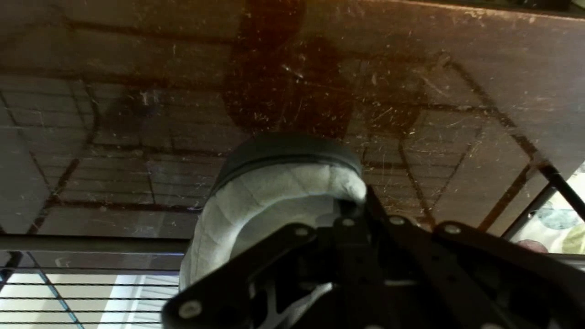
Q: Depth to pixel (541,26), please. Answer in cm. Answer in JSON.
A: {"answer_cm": 34.8}
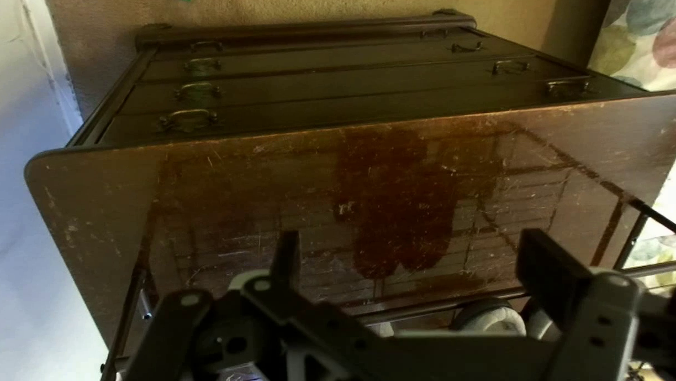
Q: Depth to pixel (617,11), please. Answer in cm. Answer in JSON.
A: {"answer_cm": 138.5}
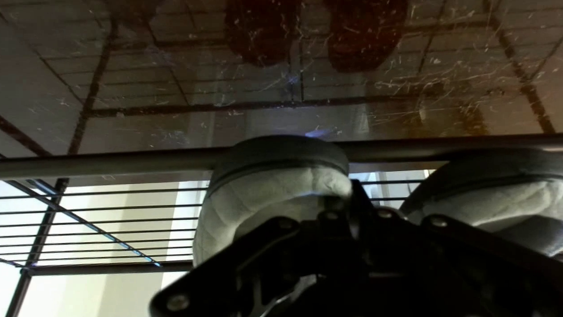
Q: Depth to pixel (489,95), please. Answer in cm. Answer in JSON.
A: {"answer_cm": 38.4}
